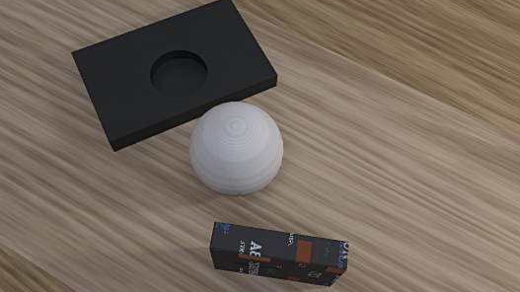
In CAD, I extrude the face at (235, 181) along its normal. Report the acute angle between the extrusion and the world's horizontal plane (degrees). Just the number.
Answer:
23
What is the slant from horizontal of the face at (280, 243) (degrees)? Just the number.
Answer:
0
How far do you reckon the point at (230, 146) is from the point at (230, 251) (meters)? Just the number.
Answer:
0.057
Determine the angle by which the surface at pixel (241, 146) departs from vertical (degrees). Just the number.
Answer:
66
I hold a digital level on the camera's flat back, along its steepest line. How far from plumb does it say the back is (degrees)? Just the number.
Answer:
62
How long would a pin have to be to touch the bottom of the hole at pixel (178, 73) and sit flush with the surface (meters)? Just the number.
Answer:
0.009
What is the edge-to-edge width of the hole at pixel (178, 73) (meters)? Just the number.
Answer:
0.040
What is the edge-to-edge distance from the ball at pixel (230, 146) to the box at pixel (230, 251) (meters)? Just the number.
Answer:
0.025
